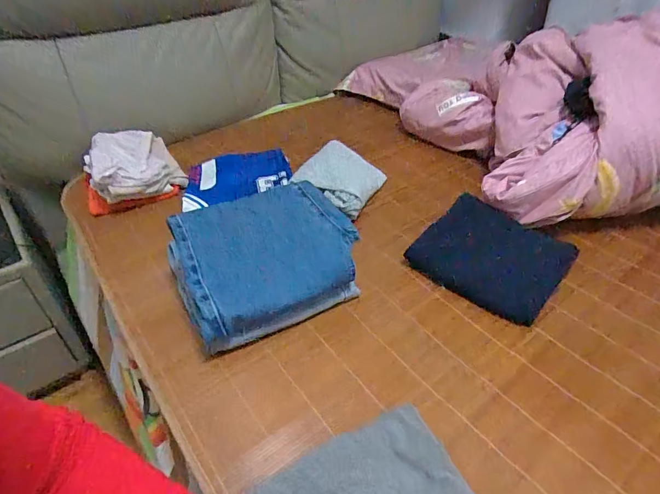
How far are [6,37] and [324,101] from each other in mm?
798

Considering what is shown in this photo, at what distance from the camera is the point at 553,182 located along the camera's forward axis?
0.738 m

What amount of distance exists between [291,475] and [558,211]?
2.077 ft

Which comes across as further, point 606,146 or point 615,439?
point 606,146

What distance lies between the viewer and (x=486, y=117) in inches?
40.43

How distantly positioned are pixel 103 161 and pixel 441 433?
837mm

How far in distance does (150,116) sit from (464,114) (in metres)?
1.085

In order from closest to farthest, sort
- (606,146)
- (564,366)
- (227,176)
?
1. (564,366)
2. (606,146)
3. (227,176)

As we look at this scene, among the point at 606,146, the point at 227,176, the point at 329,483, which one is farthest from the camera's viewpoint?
the point at 227,176

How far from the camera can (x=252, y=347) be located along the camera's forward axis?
2.038ft

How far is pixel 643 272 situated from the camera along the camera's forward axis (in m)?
0.760

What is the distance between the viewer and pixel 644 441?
51.5 centimetres

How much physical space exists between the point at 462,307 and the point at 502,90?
606mm

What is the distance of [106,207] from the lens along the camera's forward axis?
0.890 metres

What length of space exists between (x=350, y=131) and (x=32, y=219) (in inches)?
37.24

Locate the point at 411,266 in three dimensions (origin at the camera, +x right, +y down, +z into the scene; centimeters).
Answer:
(14.7, 3.5, 74.4)

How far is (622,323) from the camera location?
666 millimetres

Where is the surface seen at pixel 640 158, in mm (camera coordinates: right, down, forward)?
(573, -164, 758)

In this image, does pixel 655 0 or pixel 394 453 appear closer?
pixel 394 453

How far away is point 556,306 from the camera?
2.226 feet

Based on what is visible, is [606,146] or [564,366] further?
[606,146]

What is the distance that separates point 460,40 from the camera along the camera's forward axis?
5.487 feet

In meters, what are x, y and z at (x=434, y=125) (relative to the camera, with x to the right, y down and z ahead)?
(0.275, -0.319, 1.079)
